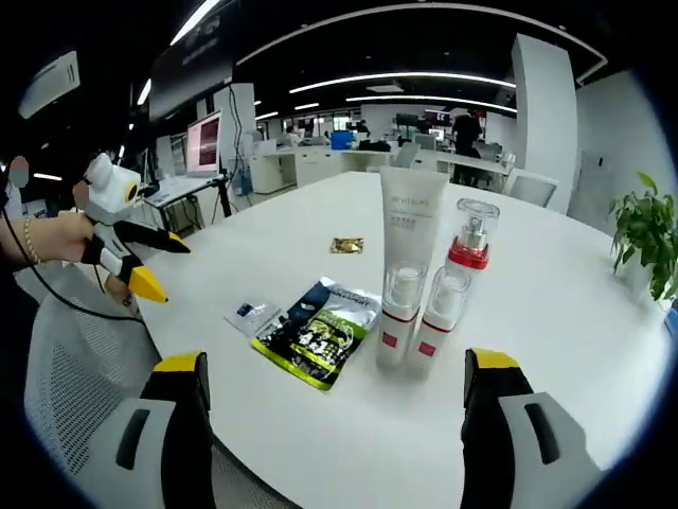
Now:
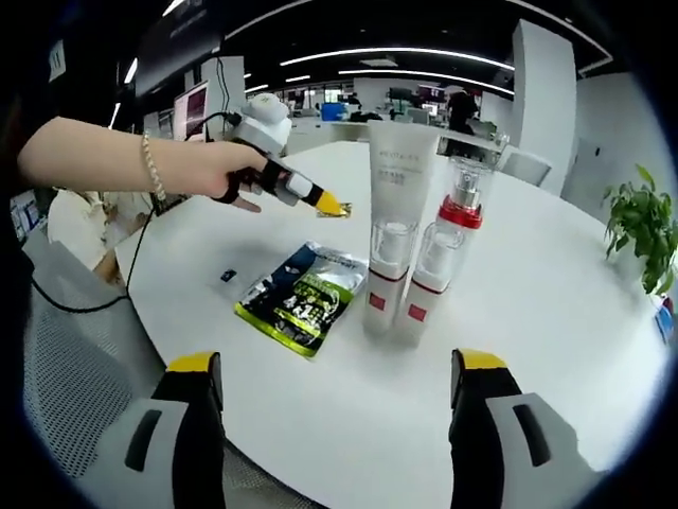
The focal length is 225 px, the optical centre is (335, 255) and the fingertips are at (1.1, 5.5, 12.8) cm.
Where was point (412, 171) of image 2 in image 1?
[422, 216]
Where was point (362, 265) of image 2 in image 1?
[375, 302]
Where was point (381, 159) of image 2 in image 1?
[393, 205]
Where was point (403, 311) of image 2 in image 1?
[413, 347]
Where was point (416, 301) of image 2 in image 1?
[426, 339]
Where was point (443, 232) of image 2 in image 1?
[451, 276]
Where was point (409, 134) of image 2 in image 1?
[419, 180]
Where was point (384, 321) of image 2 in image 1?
[395, 357]
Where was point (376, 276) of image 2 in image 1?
[389, 317]
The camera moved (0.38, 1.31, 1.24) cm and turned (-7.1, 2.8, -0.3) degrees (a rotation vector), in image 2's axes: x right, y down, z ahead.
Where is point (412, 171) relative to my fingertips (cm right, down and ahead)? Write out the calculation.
Match in image 1: (422, 216)
Lens distortion: too large to triangulate
Depth by eye ≈ 16.7 cm
Right of the camera ≈ 6.3 cm
Down from the camera ≈ -6.9 cm
From the fingertips = (right, down, depth) - fingertips = (6.3, -6.9, 16.7) - (1.1, 5.5, 12.8) = (5.2, -12.4, 3.9) cm
Between the fingers? no
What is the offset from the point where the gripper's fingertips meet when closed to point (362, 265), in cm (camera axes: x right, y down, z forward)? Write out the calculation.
Match in image 1: (375, 302)
Lens distortion: small
Corrected for the turn = (375, 302) rotated by (7.1, -2.8, 0.3) degrees = (363, 273)
Shift in y = 273 - 265 = 8 px, too small to triangulate
Depth by eye ≈ 30.2 cm
Right of the camera = (x - centre x) * depth / focal length = (362 - 335) * 30.2 / 225 = 3.6 cm
Down from the camera = (y - centre y) * depth / focal length = (265 - 255) * 30.2 / 225 = 1.3 cm
From the fingertips = (right, down, depth) - fingertips = (3.6, 1.3, 30.2) - (1.1, 5.5, 12.8) = (2.5, -4.2, 17.4) cm
Between the fingers? no
